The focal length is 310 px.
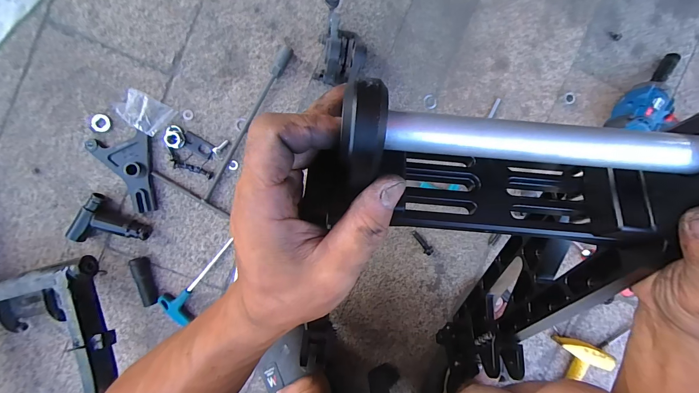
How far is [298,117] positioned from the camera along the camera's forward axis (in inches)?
5.49

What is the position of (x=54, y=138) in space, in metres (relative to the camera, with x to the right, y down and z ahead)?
(-0.457, -0.090, 0.479)

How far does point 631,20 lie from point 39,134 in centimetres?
99.0

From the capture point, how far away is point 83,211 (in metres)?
0.465

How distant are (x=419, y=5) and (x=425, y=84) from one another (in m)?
0.128

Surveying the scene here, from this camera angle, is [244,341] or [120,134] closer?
[244,341]

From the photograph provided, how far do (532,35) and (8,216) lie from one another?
88.6 centimetres

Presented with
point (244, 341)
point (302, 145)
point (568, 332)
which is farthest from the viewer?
point (568, 332)

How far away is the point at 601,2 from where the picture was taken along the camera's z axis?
52.9 centimetres

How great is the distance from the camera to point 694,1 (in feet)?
1.756

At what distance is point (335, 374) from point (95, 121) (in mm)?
559

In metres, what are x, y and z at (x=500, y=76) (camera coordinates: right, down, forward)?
(0.258, -0.205, 0.529)

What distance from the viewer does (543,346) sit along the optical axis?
1.873ft

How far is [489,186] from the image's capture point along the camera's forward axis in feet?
0.680

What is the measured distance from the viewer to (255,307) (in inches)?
6.18

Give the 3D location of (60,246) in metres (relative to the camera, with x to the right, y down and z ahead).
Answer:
(-0.456, 0.078, 0.489)

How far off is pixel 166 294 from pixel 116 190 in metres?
0.181

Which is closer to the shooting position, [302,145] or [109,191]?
[302,145]

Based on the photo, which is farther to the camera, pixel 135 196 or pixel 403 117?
pixel 135 196

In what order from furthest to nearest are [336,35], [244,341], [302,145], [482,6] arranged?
1. [482,6]
2. [336,35]
3. [244,341]
4. [302,145]

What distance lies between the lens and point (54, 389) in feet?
1.631

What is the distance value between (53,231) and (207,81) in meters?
0.331

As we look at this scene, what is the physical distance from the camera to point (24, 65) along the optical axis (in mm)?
464
